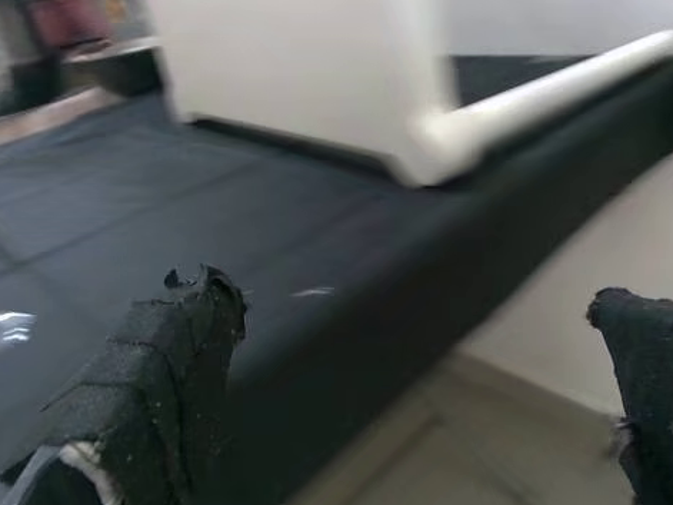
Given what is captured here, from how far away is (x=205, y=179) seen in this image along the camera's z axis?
55.9 cm

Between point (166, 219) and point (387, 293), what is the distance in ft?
0.780

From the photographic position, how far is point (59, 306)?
1.266 ft

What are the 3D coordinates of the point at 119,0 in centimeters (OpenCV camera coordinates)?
(-34.7, -40.4, 94.0)

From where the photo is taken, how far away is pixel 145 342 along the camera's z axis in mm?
76

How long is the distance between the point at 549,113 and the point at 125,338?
1.550 feet

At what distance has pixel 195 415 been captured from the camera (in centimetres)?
8.4

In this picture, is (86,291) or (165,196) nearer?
(86,291)

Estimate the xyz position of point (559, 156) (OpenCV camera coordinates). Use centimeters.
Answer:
(17.7, -7.6, 44.6)

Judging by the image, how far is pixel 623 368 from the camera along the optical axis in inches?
3.59

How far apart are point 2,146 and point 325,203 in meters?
0.601

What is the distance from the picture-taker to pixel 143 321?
0.081 meters

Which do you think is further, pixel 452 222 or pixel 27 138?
pixel 27 138

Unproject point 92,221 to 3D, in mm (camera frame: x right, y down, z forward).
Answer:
(-210, -28, 518)

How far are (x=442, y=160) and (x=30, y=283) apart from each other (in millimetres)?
309

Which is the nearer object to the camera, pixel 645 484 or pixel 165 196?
pixel 645 484

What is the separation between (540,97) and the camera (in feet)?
1.555

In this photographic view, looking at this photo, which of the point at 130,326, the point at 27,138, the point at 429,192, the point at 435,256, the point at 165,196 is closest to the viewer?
the point at 130,326

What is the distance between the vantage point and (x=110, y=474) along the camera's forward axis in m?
0.064

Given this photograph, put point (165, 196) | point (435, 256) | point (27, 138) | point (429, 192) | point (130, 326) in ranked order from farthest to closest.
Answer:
point (27, 138) > point (165, 196) > point (429, 192) > point (435, 256) > point (130, 326)

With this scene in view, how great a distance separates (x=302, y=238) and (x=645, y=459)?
32.6cm

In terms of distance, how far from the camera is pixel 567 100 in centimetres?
49.5

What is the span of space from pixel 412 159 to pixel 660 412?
1.307 ft
